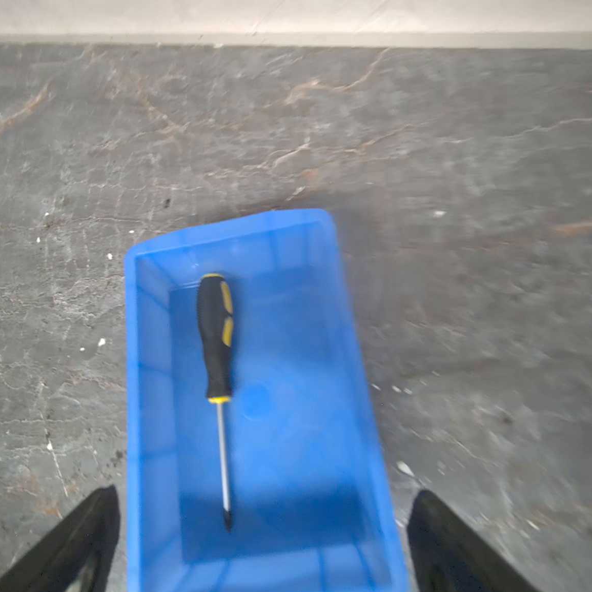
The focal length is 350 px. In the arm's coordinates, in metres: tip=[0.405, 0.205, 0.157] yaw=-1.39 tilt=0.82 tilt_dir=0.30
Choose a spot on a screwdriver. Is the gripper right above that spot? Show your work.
Screwdriver: at (215, 321)
Going straight down, the gripper lands at: (293, 463)
Gap right in the image ≈ -0.050 m
Gap up in the image ≈ 0.085 m
Image right, in the arm's axes = (cos(yaw), sin(yaw)) = (cos(-1.39), sin(-1.39)) = (0.180, -0.984)
Image up, in the arm's axes = (-sin(yaw), cos(yaw)) = (0.984, 0.180)
Move = gap right · image right + gap up · image up = -0.050 · (0.180, -0.984) + 0.085 · (0.984, 0.180) = (0.075, 0.065) m
New position = tip + move = (0.405, 0.205) + (0.075, 0.065) = (0.480, 0.270) m
Length of the move = √(0.075² + 0.065²) = 0.099 m
Lined up (within 0.02 m)? 0.099 ≥ 0.02, so no
